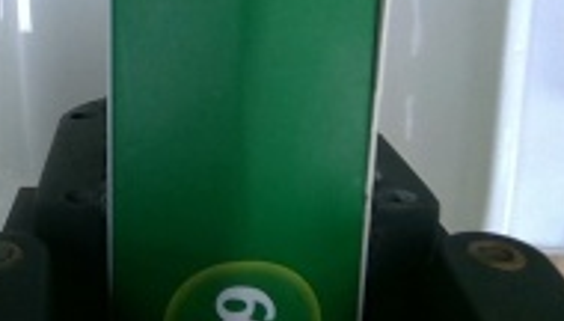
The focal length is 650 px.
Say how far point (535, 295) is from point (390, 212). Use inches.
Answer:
0.7
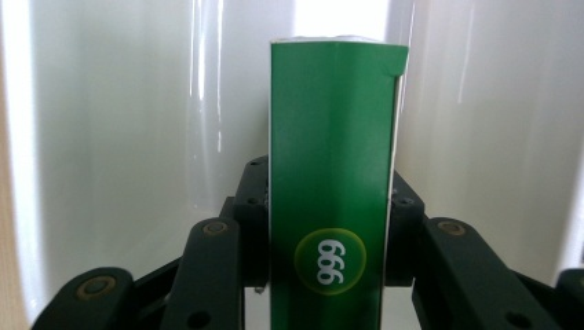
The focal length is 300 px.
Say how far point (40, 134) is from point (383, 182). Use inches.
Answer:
4.2
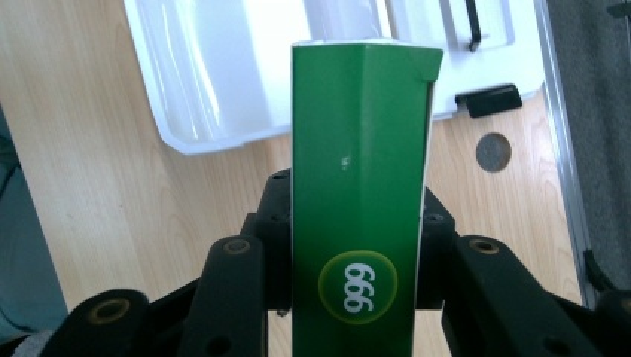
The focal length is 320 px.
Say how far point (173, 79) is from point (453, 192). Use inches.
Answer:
13.4
